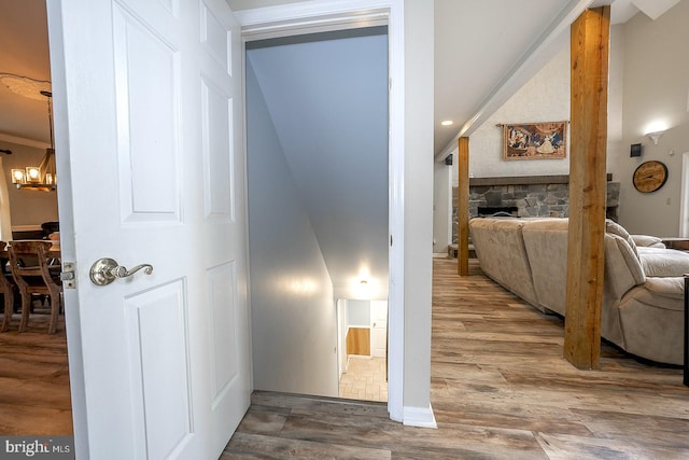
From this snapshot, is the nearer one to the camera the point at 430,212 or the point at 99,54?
the point at 99,54

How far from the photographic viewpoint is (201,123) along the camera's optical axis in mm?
1094

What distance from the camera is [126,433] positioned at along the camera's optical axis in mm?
761

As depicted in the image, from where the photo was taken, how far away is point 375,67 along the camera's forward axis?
1.83m

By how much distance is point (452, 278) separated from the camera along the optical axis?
4332mm

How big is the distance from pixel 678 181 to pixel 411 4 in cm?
693

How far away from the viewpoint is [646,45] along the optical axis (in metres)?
5.64

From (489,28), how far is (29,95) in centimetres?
495

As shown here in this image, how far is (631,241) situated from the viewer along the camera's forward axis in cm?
181

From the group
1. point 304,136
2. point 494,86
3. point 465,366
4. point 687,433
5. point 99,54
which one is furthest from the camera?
point 494,86

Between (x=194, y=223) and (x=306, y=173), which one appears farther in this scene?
(x=306, y=173)

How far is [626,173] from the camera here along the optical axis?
6.12 metres

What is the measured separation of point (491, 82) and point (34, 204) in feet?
25.9

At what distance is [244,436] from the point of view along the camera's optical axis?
1316 millimetres

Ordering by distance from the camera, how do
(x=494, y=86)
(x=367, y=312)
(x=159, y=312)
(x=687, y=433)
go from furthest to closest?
(x=367, y=312) > (x=494, y=86) > (x=687, y=433) > (x=159, y=312)

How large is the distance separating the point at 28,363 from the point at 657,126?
9.79m

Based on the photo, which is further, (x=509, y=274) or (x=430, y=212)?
(x=509, y=274)

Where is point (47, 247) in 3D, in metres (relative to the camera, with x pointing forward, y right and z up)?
(2.77, -3.01, -0.17)

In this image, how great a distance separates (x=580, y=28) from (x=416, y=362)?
2252 mm

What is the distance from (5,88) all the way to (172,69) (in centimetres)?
407

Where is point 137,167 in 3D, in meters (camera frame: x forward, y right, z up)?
(0.80, -0.61, 0.18)

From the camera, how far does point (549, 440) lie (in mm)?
1250

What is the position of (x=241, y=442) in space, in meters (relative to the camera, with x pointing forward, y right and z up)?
(1.28, -0.48, -1.00)
